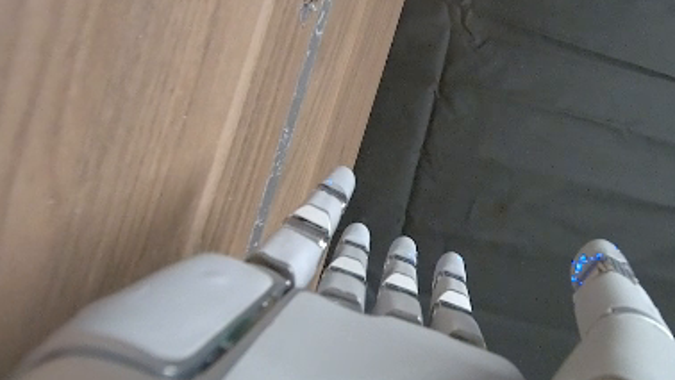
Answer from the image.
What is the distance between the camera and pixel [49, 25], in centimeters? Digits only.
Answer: 12.9
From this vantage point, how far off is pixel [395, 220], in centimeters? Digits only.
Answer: 54.5
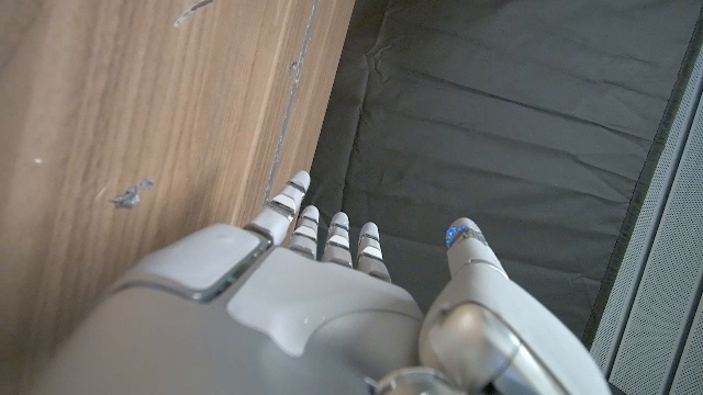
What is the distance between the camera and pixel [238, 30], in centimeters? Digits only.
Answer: 17.4
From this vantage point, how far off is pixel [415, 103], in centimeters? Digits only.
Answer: 56.9
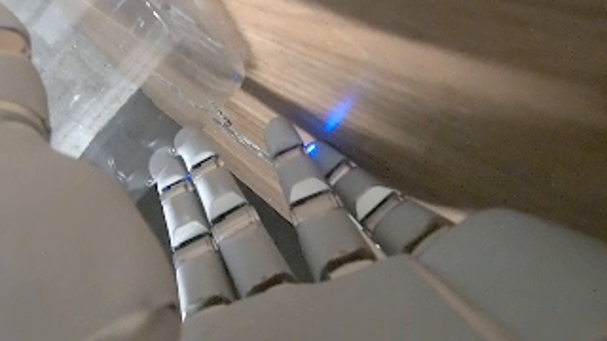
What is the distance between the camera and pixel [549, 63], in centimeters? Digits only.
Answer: 8.3
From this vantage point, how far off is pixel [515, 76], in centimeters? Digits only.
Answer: 9.0
